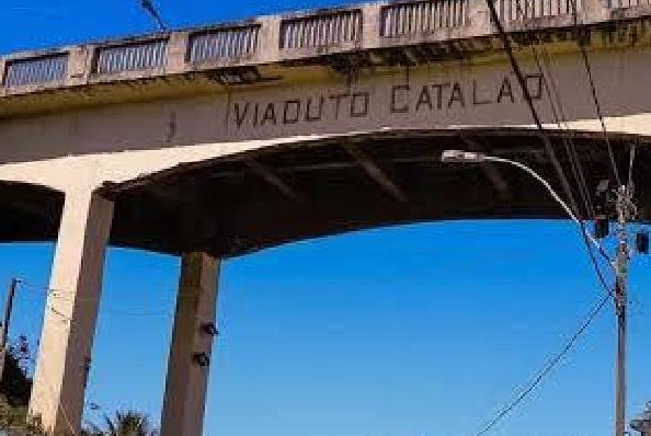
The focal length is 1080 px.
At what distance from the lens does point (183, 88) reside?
77.8ft

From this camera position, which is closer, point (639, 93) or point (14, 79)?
point (639, 93)

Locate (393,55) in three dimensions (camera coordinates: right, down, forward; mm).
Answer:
(1356, -3217, 21231)

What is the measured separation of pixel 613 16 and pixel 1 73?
1421cm

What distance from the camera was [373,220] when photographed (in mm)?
27473

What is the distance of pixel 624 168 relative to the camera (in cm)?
2287

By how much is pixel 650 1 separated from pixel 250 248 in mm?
13589

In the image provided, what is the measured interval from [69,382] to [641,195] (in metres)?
13.4

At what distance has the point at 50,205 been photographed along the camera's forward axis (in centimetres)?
2855

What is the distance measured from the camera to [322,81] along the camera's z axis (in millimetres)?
22471

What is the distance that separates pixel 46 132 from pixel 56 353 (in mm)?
5266

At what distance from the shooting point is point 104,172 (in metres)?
24.3

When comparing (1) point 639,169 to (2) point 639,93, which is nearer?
(2) point 639,93

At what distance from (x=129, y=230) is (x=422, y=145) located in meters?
10.4

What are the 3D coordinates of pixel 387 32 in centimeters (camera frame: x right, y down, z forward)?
(123, -367, 2121)

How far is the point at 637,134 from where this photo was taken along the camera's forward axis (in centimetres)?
1925

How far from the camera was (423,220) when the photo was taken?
88.1 feet

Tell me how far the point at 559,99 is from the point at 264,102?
6.45 m

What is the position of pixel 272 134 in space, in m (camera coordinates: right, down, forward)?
(-1.10, -1.76, 22.76)

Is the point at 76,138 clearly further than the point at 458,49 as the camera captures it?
Yes

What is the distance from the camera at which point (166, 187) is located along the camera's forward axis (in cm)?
2688
